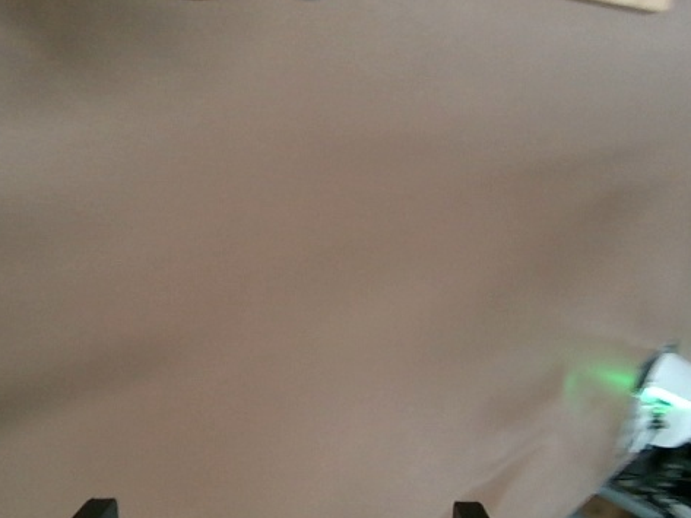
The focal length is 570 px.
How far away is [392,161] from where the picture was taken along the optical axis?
533 mm

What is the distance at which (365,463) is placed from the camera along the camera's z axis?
0.611m

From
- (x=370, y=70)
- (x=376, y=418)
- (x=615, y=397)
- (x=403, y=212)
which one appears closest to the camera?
(x=370, y=70)

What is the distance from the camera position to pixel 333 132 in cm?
47.8

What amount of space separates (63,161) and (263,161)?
0.481 feet

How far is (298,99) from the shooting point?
447mm

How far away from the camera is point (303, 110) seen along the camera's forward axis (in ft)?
1.484

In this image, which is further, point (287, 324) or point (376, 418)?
point (376, 418)

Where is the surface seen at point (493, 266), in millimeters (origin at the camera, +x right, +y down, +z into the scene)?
(178, 10, 694)

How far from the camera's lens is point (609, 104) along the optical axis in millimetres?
801

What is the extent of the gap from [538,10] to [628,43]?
23.8 cm

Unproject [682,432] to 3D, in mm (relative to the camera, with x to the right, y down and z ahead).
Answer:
(692, 357, 1157)

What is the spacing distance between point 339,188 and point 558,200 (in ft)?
1.299

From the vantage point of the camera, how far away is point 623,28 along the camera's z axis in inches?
30.52

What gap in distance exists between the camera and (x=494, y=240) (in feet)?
2.238

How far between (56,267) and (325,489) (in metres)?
0.364

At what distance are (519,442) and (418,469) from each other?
25.5 centimetres

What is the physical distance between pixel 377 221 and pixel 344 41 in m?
0.160

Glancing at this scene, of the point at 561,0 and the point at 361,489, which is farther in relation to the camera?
the point at 561,0

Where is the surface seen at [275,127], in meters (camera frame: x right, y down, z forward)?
(-0.054, -0.100, 0.438)

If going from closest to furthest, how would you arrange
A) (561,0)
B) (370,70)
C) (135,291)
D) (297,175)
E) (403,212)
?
(135,291), (297,175), (370,70), (403,212), (561,0)

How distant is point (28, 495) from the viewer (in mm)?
364

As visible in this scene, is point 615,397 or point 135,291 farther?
point 615,397
